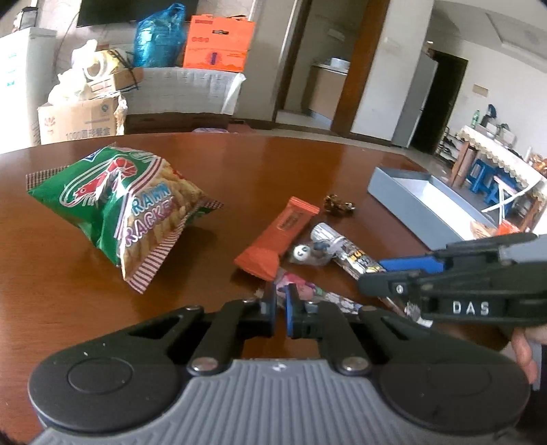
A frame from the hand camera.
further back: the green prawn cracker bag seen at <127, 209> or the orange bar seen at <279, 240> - the orange bar
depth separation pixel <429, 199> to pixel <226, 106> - 1.18m
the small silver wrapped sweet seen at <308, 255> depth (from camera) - 0.21m
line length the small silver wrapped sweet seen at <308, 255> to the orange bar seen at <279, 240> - 0.03m
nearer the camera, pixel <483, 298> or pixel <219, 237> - pixel <483, 298>
